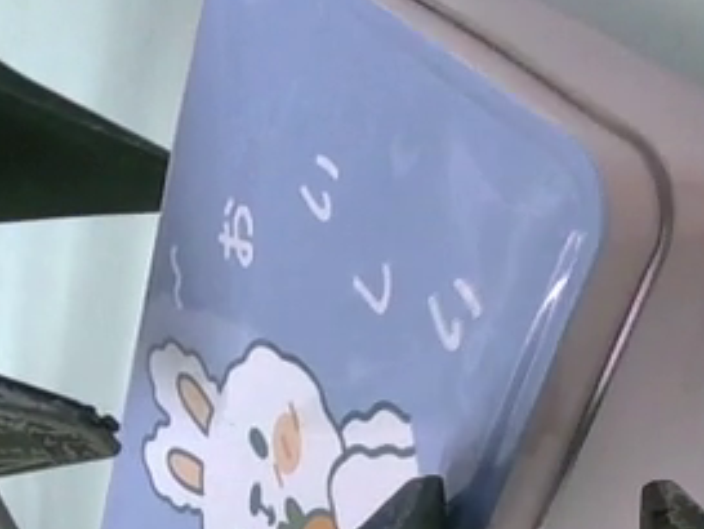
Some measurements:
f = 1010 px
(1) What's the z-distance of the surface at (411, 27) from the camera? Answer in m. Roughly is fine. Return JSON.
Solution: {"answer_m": 0.16}
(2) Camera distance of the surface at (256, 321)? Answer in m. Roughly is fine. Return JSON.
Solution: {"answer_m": 0.19}
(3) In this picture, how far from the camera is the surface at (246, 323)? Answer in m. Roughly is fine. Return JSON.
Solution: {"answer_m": 0.19}
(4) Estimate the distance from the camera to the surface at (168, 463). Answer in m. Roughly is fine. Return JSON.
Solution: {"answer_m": 0.22}
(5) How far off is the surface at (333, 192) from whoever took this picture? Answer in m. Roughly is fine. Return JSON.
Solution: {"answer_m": 0.17}
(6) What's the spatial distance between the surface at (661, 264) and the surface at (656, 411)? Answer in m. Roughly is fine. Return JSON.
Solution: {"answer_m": 0.03}
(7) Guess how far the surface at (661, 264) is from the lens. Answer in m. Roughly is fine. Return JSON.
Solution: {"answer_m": 0.13}
